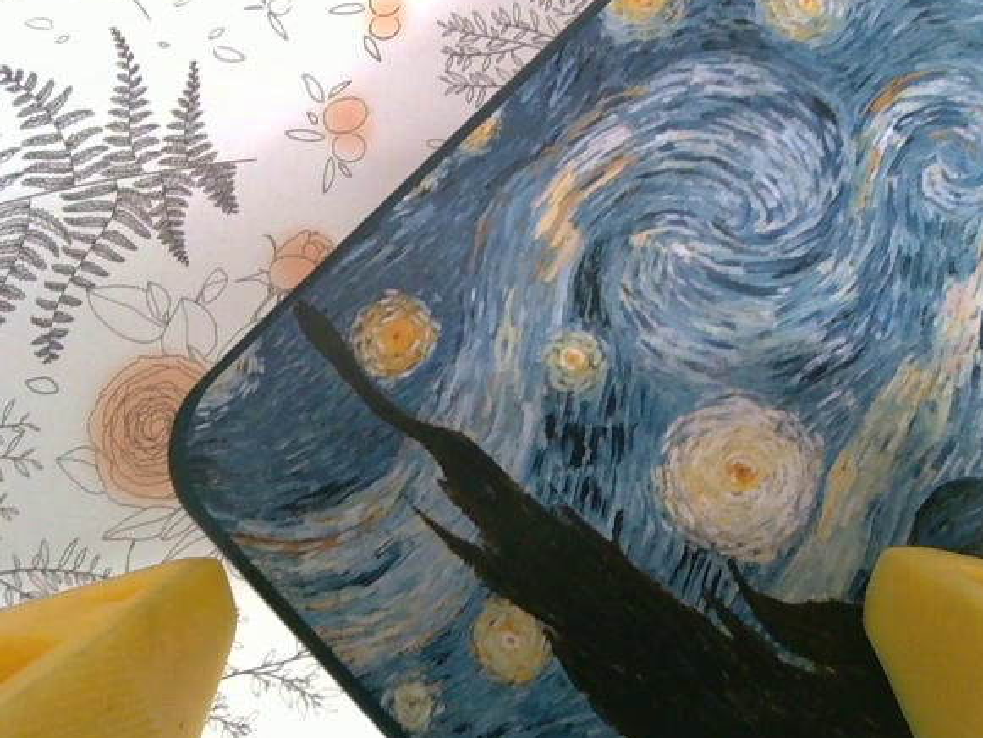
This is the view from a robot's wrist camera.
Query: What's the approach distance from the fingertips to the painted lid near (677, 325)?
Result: 0.020 m more.
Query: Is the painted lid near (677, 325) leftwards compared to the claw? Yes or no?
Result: no
